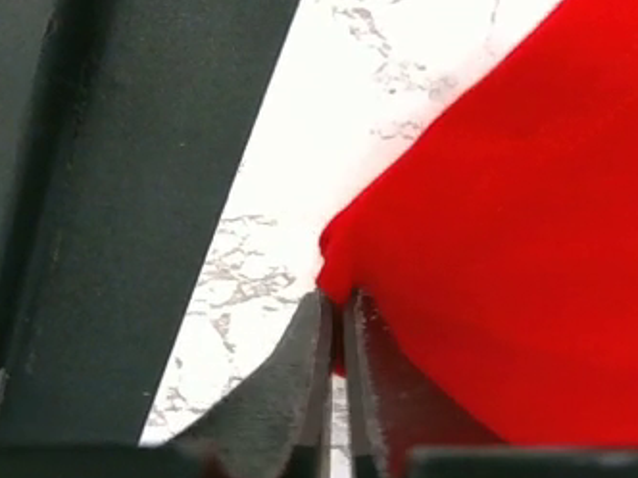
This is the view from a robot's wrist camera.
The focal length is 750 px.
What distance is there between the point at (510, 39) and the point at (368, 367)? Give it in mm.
~60 mm.
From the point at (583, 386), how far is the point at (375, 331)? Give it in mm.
~54 mm.
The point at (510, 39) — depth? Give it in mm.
~124 mm.
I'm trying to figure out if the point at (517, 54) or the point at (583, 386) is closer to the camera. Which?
The point at (517, 54).
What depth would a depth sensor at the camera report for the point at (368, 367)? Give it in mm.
~106 mm.
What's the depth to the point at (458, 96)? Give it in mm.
~129 mm.
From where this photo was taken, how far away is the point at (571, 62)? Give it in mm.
~123 mm.
